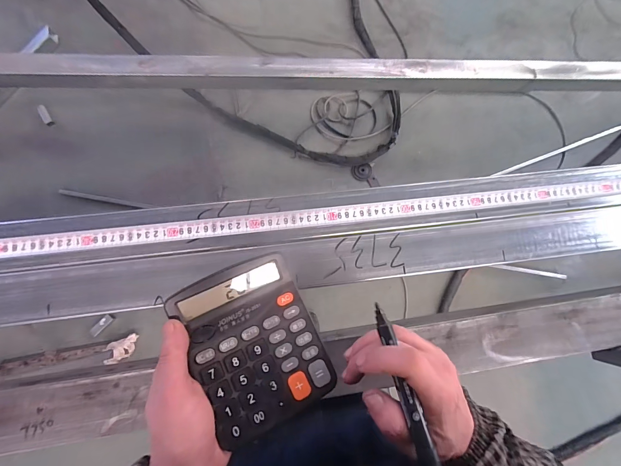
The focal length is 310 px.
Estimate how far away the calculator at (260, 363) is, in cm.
28.9
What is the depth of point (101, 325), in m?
1.167
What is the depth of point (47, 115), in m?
1.284
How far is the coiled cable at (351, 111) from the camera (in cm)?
143.0
